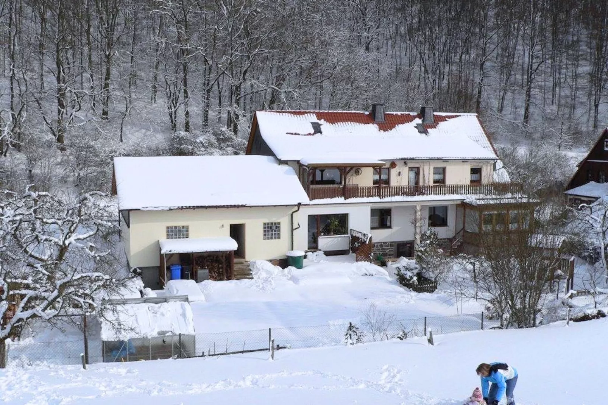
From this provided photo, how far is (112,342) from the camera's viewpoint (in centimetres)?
1454

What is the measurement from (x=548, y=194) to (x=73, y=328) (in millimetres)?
25074

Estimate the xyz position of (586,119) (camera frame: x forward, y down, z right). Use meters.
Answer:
(58.75, -8.50, 28.80)

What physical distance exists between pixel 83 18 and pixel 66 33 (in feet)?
11.6

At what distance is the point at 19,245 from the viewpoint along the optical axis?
14203 millimetres

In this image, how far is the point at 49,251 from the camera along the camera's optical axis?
15.7 meters

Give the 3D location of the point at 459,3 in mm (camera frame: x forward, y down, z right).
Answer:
(65875, -22749, 17780)

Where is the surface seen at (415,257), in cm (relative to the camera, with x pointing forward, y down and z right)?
(2652, 255, 510)

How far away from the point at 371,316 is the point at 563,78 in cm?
5678

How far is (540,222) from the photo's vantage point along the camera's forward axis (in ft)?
62.0

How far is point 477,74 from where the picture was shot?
64.1 metres

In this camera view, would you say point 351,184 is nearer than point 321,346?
No

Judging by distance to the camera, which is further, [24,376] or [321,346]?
[321,346]

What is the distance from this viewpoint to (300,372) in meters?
13.1

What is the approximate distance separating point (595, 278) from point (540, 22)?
1900 inches

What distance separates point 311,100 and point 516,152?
17.5 m

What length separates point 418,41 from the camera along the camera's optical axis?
66.2 meters

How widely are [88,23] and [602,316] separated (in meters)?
38.7

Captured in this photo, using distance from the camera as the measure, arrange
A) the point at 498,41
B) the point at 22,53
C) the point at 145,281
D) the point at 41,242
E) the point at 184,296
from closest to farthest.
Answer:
the point at 41,242 → the point at 184,296 → the point at 145,281 → the point at 22,53 → the point at 498,41

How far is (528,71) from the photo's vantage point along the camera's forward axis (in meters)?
58.6

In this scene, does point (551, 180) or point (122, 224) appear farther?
point (551, 180)

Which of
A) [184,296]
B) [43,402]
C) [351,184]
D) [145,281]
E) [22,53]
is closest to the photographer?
[43,402]

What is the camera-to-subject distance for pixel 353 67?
47.2 meters
